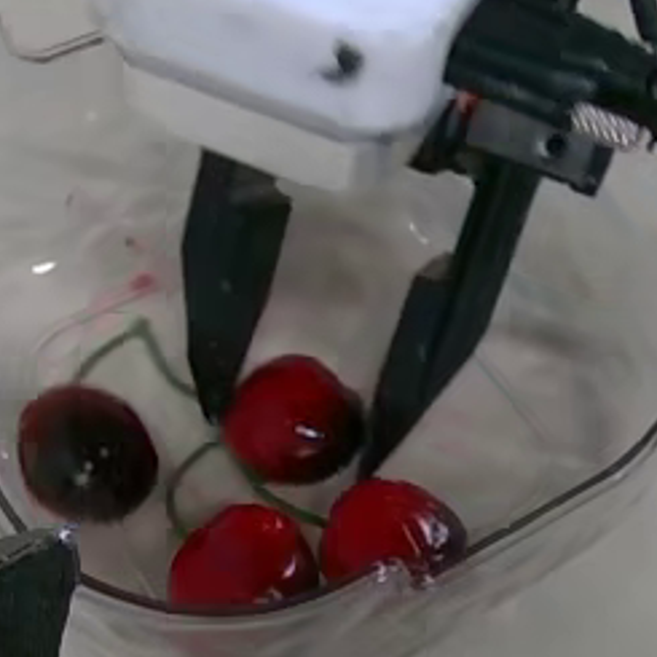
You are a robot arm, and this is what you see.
**Question:** Would a ruler show the dark cherry seen at <84, 446> as wider than 0.06 m?
**Answer:** no

